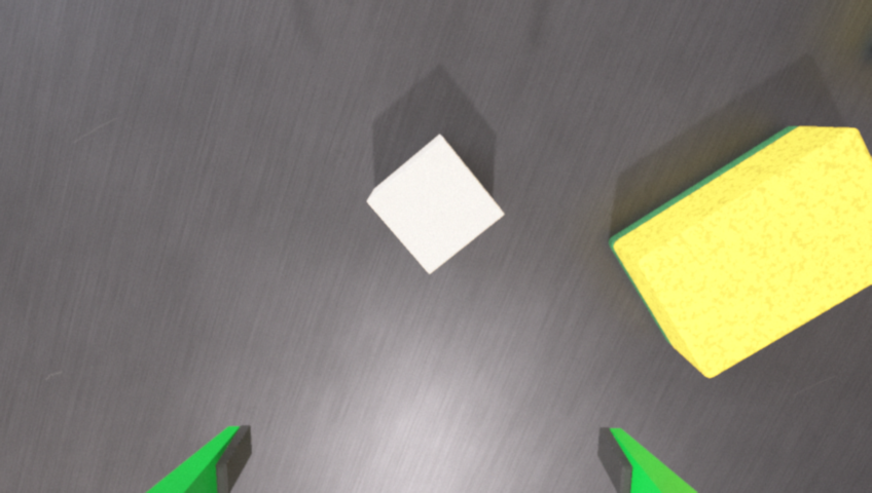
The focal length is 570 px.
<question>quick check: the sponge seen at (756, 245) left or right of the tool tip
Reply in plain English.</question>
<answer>With the gripper as reference, the sponge seen at (756, 245) sits to the right.</answer>
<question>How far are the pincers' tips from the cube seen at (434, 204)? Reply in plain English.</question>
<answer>The cube seen at (434, 204) lies roughly 99 mm from the fingertips.</answer>
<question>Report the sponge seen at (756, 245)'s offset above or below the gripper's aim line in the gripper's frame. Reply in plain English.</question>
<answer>The TCP, moving up or down in the tool frame to center on the sponge seen at (756, 245), needs to go 28 mm up.</answer>
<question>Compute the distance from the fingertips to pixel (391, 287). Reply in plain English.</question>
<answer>Straight-line range from the fingertips to pixel (391, 287): 127 mm.</answer>
